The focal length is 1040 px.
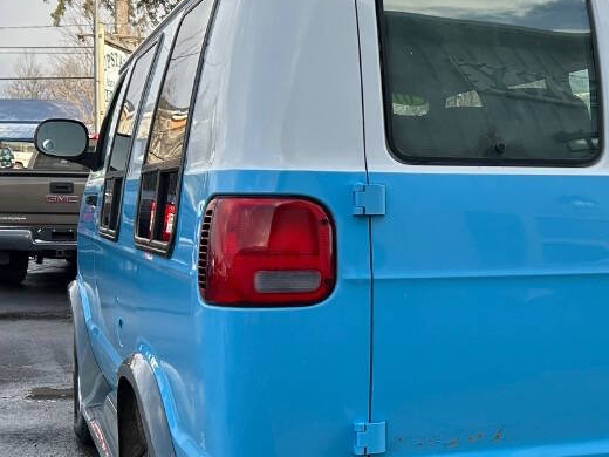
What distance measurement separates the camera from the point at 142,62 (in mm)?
4529

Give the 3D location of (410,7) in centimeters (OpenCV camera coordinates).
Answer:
(28, -57, 268)

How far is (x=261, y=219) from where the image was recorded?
2460 mm

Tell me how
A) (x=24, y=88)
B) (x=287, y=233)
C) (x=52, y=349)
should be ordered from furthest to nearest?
1. (x=24, y=88)
2. (x=52, y=349)
3. (x=287, y=233)

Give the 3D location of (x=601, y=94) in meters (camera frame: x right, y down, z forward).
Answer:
(0.79, -0.36, 2.70)

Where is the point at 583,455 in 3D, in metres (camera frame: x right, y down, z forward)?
(0.72, 0.59, 2.61)

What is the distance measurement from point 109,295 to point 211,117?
173 cm

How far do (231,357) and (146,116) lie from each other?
1.62 metres

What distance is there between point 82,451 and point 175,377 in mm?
3099

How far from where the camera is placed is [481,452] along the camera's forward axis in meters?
2.56

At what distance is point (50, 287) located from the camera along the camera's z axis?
13.7m

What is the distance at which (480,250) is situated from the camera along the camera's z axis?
99.6 inches

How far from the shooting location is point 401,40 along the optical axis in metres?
2.65

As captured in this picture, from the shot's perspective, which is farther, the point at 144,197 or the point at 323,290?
the point at 144,197

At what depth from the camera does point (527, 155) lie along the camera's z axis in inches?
104

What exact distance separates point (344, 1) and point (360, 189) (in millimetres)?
486

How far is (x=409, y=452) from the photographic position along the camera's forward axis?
2.52 meters

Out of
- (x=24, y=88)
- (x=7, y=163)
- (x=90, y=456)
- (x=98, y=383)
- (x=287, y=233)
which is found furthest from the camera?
(x=24, y=88)

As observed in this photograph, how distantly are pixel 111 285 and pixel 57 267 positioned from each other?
12.7 metres

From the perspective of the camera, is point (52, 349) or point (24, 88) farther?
point (24, 88)

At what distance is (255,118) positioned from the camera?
2507mm

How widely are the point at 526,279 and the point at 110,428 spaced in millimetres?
2004

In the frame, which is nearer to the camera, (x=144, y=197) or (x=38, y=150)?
(x=144, y=197)
